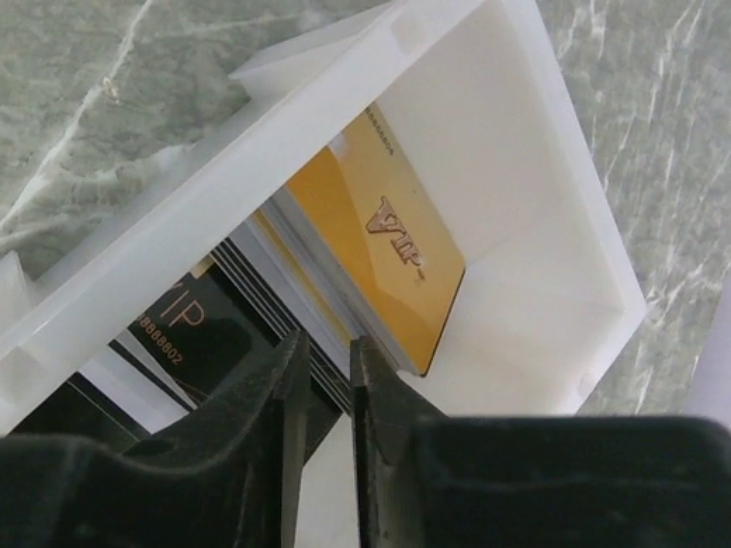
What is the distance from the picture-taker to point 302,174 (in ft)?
0.480

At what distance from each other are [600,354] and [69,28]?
0.563ft

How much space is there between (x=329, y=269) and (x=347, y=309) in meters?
0.016

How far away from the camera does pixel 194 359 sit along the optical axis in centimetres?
14.9

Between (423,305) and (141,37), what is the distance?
11.6 centimetres

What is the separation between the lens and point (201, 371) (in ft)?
0.496

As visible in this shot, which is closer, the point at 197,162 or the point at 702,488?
the point at 702,488

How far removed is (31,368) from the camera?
80 millimetres

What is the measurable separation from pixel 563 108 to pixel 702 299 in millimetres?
294

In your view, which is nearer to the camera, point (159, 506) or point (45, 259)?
point (159, 506)

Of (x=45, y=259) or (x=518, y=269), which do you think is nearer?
(x=45, y=259)

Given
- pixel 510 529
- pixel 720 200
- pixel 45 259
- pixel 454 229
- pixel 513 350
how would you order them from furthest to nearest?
pixel 720 200
pixel 454 229
pixel 513 350
pixel 45 259
pixel 510 529

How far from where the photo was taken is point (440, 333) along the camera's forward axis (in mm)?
193

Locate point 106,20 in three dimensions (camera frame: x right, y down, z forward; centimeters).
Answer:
(-6.9, -6.8, 14.4)

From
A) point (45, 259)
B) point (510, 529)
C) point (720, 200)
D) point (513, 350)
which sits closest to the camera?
point (510, 529)

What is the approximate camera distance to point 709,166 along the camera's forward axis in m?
0.338

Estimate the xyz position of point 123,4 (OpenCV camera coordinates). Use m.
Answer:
(-0.065, -0.072, 0.146)

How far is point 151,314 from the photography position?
0.140 meters

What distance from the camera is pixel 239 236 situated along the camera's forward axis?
5.79 inches

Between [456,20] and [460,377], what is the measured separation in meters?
0.110

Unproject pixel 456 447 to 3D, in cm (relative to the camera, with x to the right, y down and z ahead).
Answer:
(0.5, 1.1, 3.4)

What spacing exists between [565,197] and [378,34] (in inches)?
2.88

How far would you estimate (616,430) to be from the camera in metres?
0.034
